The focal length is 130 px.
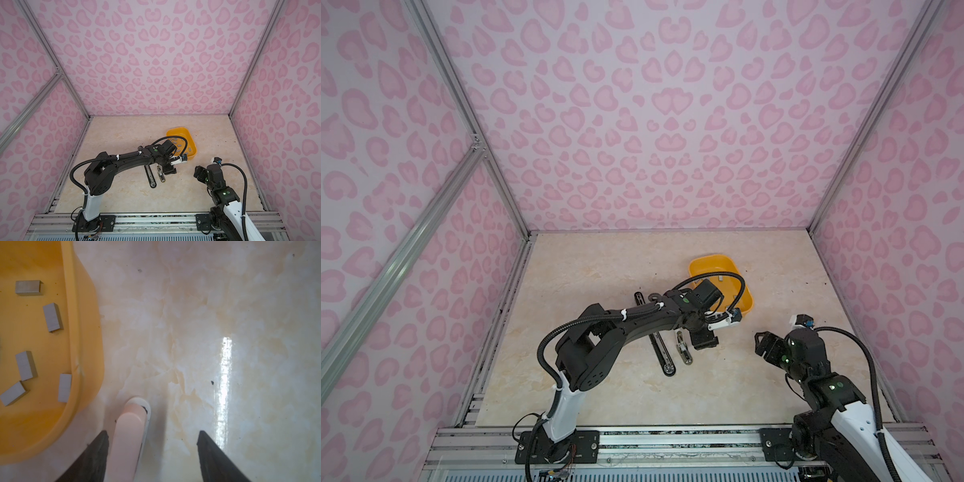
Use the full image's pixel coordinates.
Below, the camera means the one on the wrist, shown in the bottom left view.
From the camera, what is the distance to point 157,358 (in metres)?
0.14

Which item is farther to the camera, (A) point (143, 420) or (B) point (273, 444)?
(B) point (273, 444)

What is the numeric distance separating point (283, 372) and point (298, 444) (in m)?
0.07

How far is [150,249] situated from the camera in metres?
0.14

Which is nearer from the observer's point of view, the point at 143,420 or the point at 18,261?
the point at 143,420

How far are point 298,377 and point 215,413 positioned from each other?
0.09 meters

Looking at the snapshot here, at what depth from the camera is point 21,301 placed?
0.14 meters

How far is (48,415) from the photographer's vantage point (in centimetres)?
12.5

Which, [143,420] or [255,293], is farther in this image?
[255,293]

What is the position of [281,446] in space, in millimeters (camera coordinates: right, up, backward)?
(117, -78, -140)

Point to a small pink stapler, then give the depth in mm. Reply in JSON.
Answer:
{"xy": [129, 439], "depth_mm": 103}

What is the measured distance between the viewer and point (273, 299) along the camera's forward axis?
0.14 metres

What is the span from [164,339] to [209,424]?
0.09 meters

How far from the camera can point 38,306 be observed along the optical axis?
13.7 centimetres

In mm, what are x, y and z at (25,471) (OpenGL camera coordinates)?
(-145, -110, -135)

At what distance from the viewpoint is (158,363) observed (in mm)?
141

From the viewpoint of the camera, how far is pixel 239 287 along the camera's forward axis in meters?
0.14

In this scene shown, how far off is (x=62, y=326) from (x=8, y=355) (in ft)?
0.22
